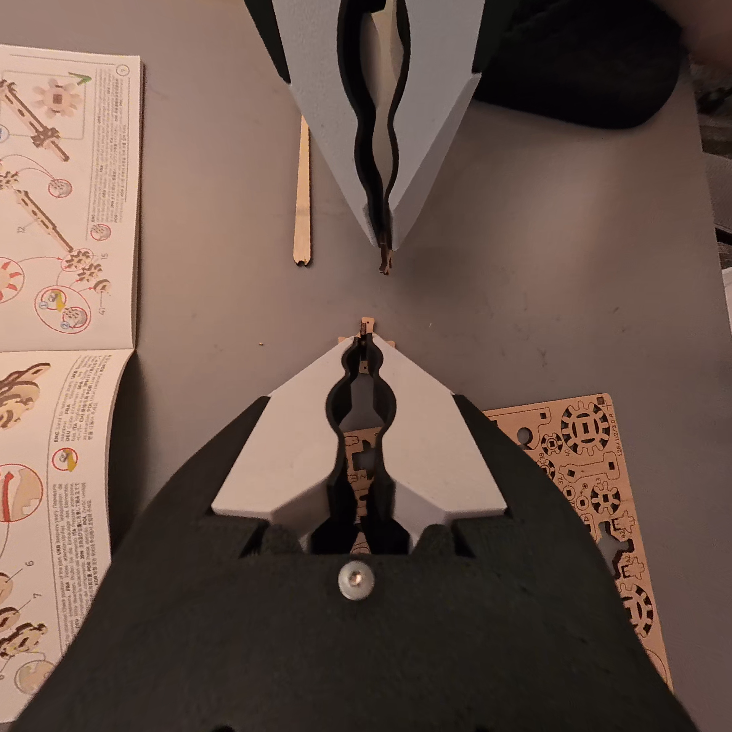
dist point (183,84) to point (621,266)? Answer in m. A rough figure will do.
Answer: 0.27
Estimate depth: point (457,513). Answer in m. A rough figure will do.
Answer: 0.06
Could you estimate how far point (621,266) is from the camera? Answer in m. A rough figure will do.
Answer: 0.19
Say whether point (336,549) is located less than 0.11 m from the camera that shot this.
Answer: no
Pick the farther one: point (396,106) or point (183,84).
Answer: point (183,84)
Point (593,50) — depth? Answer in m. A rough figure will do.
Answer: 0.18
Along the viewing direction, how far away is point (442,437)? Answer in m. A rough figure will do.
Answer: 0.08
